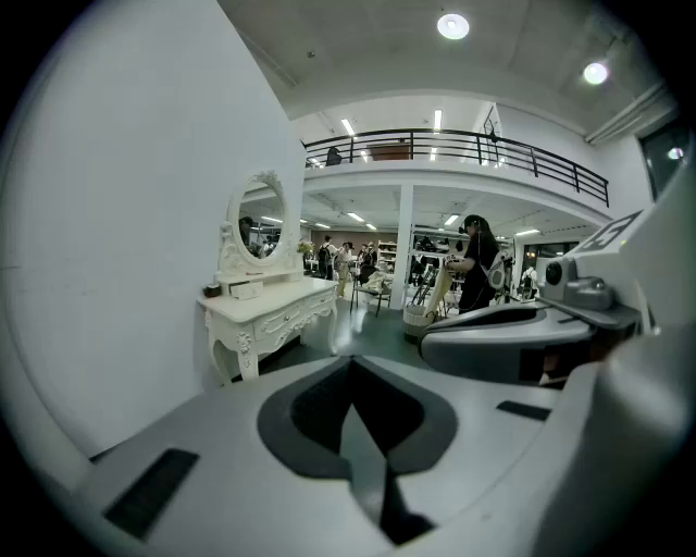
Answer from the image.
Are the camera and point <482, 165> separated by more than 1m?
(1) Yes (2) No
(1)
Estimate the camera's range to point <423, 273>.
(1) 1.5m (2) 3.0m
(2)
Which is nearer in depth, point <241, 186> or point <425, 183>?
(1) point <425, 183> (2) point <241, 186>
(2)
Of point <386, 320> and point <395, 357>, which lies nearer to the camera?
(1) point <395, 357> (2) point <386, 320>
(1)
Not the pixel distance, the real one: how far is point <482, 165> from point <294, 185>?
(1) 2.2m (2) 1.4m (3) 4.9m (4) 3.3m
(4)
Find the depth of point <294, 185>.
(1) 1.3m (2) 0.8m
(1)
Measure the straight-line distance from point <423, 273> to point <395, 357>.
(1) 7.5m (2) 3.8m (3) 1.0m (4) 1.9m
(4)
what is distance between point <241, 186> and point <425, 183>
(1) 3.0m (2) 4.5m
(1)
